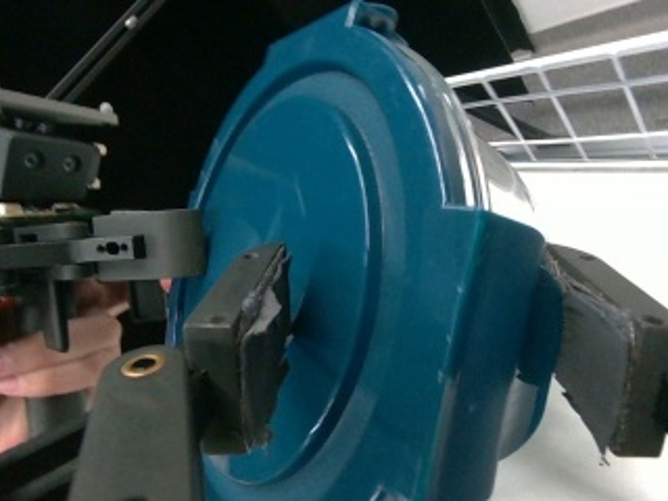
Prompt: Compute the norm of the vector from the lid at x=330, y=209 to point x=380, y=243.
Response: 1.7 centimeters.

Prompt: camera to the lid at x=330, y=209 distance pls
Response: 9.4 centimeters.

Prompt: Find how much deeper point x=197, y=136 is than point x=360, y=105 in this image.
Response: 106.0 centimeters.

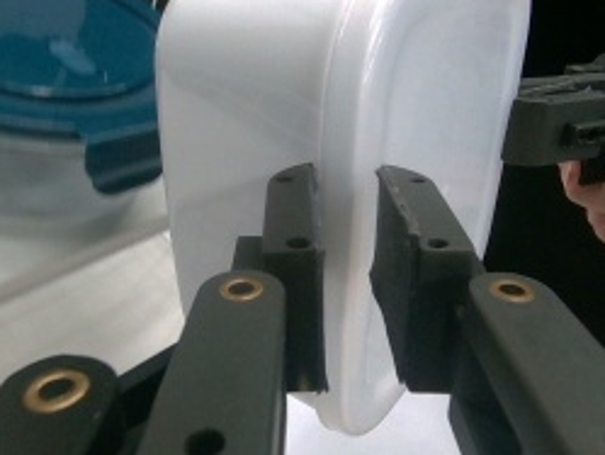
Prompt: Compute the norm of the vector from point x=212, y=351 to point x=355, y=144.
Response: 6.9 centimeters.

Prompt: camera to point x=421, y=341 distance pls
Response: 8.6 centimeters.

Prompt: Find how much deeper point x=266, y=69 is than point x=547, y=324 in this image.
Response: 6.2 centimeters.

